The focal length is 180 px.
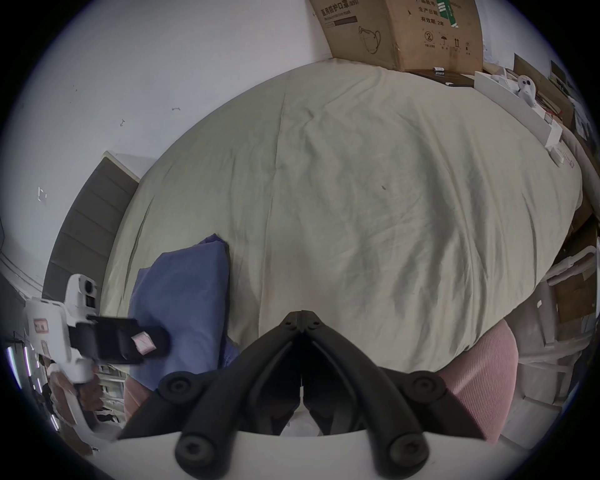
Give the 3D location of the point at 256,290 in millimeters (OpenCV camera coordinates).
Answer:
(-44, 51, 174)

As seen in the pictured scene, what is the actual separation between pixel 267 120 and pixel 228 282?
0.37 m

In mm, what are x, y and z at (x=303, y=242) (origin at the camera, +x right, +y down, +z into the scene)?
(4, 2, 178)

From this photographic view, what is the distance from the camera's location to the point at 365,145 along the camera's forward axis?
208mm

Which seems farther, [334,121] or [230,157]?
[230,157]

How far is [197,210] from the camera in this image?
28.5 centimetres

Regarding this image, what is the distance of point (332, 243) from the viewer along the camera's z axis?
167 millimetres

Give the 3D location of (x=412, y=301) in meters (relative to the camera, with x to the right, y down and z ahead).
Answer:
(0.092, 0.050, 0.120)

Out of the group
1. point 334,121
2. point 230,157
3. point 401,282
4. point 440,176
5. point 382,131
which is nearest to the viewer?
point 401,282

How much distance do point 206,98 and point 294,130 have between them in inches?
34.39

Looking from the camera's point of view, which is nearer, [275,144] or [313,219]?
[313,219]

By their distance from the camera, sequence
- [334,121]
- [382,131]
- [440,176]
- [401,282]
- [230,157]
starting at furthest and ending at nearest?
[230,157] > [334,121] > [382,131] > [440,176] > [401,282]

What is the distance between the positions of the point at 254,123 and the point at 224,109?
46.3 cm

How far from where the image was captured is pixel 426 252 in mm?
131

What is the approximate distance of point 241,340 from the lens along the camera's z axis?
15.6 centimetres

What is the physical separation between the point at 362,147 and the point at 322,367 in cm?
24.3

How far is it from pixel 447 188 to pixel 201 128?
882 millimetres

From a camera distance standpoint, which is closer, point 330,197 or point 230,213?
point 330,197

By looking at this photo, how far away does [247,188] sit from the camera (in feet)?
0.82

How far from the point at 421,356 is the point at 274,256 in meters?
0.17

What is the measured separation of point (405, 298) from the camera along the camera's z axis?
0.406 feet

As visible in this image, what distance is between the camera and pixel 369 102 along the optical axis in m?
0.26

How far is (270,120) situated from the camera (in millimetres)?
346
